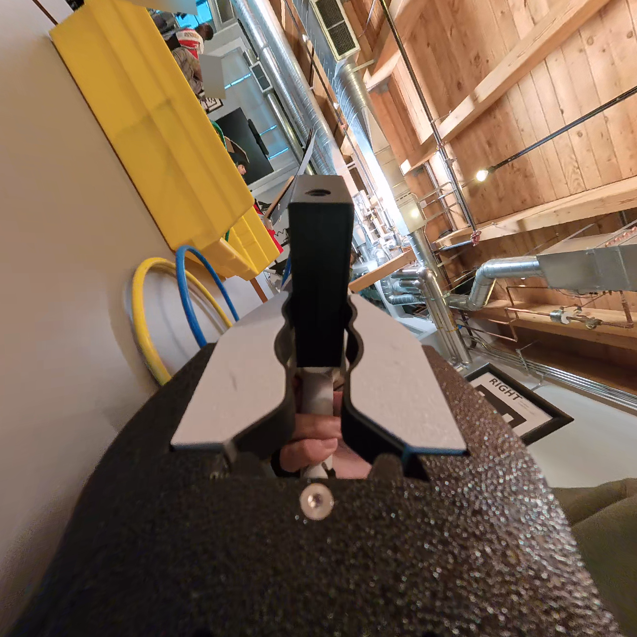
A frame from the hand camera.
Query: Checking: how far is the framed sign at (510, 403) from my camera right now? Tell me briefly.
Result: The framed sign at (510, 403) is at a depth of 697 millimetres.
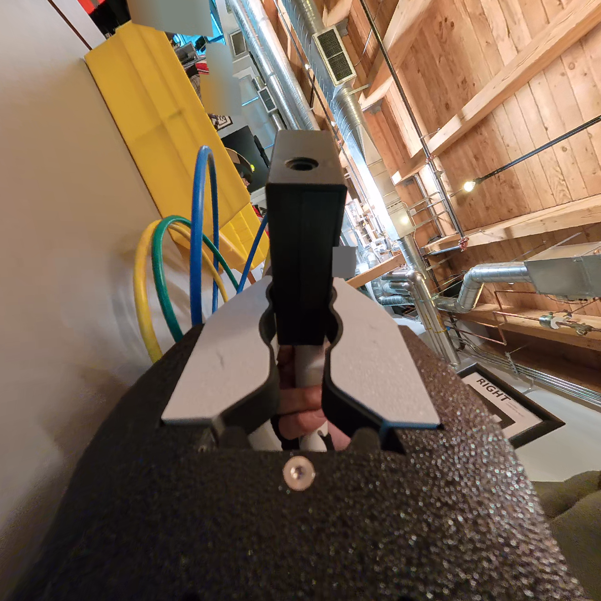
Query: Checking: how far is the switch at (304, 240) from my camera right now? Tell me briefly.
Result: The switch at (304, 240) is at a depth of 88 millimetres.
